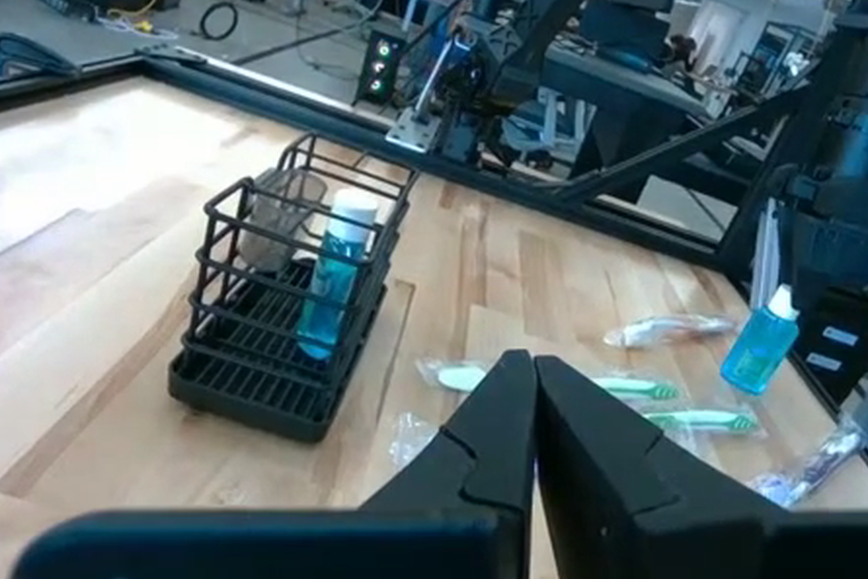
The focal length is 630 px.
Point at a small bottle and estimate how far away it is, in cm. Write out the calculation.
Pixel: (771, 330)
Edge pixels: (746, 327), (788, 353)
Apparent size = √((788 − 746)² + (353 − 327)²) = 49 px
Real size ≈ 3.8 cm
Depth = focal length × real size / apparent size = 630 × 3.8 / 49 = 48.9 cm
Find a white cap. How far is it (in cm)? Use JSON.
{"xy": [355, 205], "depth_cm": 33.8}
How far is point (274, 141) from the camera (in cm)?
68.3
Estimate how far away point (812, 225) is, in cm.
46.6
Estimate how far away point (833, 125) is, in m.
0.453
